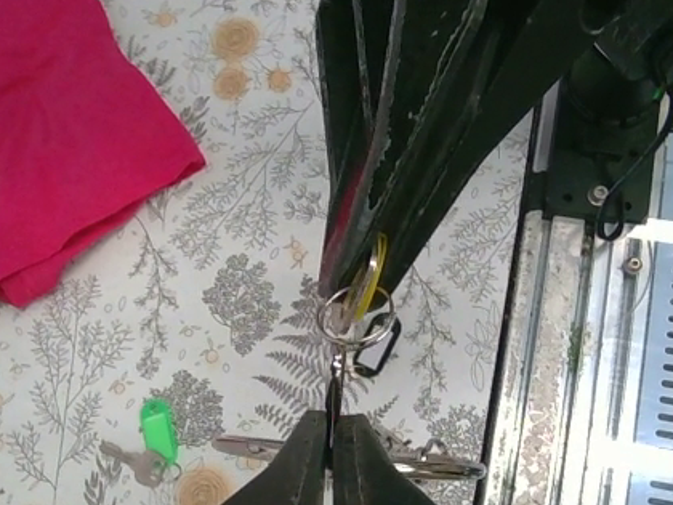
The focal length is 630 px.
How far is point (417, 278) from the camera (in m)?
0.442
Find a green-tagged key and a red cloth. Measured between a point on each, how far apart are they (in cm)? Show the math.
Green-tagged key: at (157, 422), depth ≈ 43.7 cm
Red cloth: at (23, 137), depth ≈ 48.0 cm
Offset in the image plane ≈ 24.6 cm
Depth offset = 48.0 − 43.7 = 4.3 cm
Distance = √(offset in the image plane² + depth offset²) = √(24.6² + 4.3²) = 25.0 cm
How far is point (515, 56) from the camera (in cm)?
11.5
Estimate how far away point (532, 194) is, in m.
0.446
